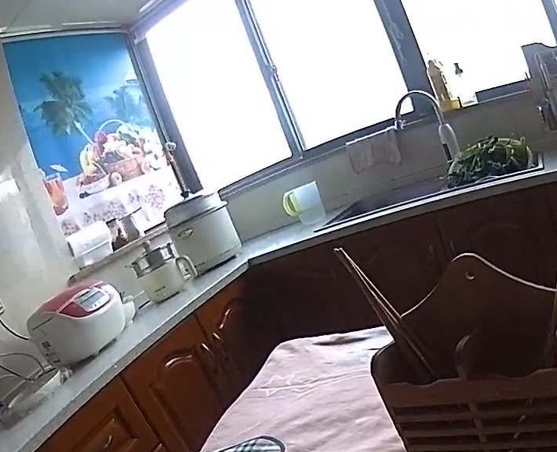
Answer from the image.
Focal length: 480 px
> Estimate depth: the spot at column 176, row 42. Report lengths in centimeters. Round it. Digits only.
260
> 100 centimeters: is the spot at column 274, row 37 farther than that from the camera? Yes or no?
yes
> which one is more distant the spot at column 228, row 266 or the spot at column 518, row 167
spot at column 228, row 266
